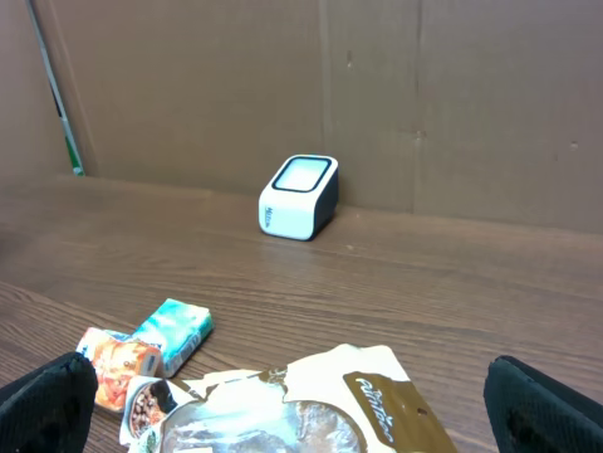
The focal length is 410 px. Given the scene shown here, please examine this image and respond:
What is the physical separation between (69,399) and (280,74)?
2.091 feet

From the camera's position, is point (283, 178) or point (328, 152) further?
point (328, 152)

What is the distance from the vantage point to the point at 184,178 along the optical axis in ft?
2.804

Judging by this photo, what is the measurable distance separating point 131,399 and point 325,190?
1.221 ft

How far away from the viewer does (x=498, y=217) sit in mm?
587

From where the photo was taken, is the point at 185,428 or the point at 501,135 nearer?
the point at 185,428

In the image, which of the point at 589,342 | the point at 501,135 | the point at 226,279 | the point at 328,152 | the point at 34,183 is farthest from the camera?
the point at 34,183

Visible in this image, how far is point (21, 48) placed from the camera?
0.927 m

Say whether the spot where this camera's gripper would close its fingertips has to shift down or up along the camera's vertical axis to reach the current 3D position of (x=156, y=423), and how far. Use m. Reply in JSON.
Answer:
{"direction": "down", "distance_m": 0.105}

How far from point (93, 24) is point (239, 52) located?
1.187 ft

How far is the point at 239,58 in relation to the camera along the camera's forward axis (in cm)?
67.8

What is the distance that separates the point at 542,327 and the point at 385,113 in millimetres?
356

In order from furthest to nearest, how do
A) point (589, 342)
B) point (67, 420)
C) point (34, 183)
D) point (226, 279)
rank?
point (34, 183)
point (226, 279)
point (589, 342)
point (67, 420)

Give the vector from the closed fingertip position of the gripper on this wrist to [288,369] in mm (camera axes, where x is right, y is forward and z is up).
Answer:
(-8, 221, -76)

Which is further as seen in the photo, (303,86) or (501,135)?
(303,86)

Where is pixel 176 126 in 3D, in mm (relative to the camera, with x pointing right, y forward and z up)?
(-250, 808, 200)

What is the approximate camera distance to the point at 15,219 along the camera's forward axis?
2.430 ft

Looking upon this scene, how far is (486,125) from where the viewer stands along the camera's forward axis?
0.548 metres

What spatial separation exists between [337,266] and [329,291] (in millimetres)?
55

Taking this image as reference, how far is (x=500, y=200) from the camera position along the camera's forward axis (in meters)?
0.577

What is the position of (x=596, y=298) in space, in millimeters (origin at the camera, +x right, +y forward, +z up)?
(296, 413, -73)

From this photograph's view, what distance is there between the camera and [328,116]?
25.39 inches

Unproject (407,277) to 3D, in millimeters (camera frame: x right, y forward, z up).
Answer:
(122, 472, -58)

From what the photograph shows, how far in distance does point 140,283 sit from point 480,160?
0.482m

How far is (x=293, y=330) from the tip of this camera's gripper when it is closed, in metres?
0.314

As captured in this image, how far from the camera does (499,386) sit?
90 millimetres

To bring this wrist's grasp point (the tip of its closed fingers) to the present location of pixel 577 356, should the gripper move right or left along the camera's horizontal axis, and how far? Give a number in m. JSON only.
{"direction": "right", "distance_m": 0.234}
